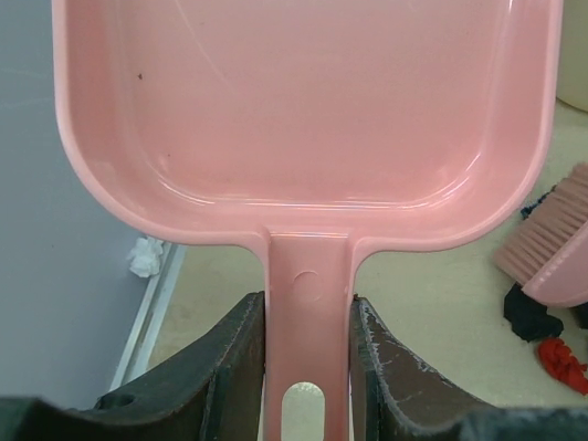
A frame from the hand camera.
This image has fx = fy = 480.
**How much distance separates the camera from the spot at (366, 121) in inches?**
6.1

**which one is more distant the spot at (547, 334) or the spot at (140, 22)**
spot at (547, 334)

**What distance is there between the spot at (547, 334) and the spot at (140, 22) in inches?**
15.3

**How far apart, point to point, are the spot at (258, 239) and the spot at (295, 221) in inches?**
0.7

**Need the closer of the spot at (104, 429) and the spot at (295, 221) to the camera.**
spot at (104, 429)

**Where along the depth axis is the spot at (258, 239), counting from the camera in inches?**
5.1

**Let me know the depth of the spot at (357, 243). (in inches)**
5.2

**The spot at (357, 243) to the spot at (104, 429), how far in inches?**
3.8

